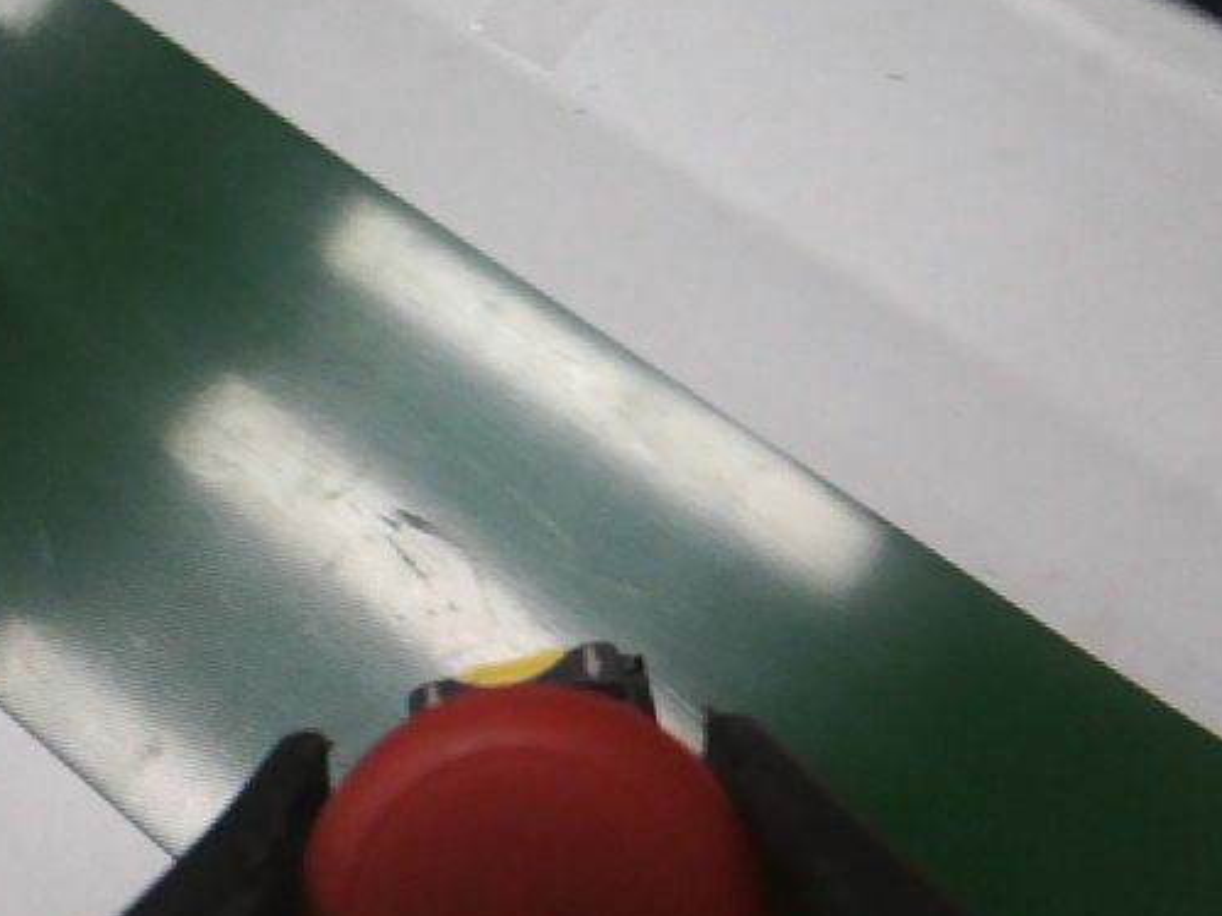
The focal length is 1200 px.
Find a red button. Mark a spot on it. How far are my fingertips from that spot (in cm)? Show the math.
Where the fingertips would meet: pixel (540, 822), depth ≈ 11.7 cm
Red button: pixel (535, 900), depth ≈ 8.4 cm
Ahead = object depth - fingertip depth = 8.4 - 11.7 = -3.3 cm
Right of the fingertips ≈ -0.1 cm
Down from the fingertips ≈ -0.3 cm
Straight-line distance = √(ahead² + right² + down²) = √((-3.3)² + (-0.1)² + (-0.3)²) = 3.3 cm
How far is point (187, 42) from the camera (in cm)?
38.6
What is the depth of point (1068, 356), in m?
0.331
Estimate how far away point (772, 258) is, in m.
0.348
